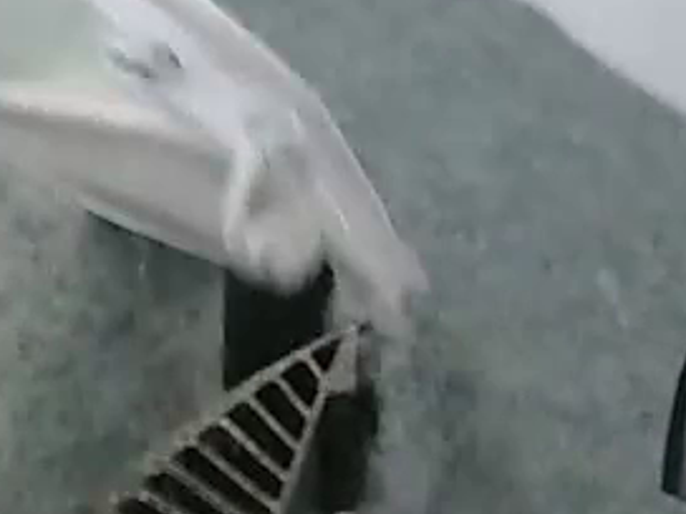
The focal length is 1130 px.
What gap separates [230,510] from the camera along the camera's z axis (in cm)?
10.2

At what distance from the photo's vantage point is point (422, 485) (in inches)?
12.87

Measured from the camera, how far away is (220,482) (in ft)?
0.344

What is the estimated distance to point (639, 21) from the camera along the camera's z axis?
48.2cm
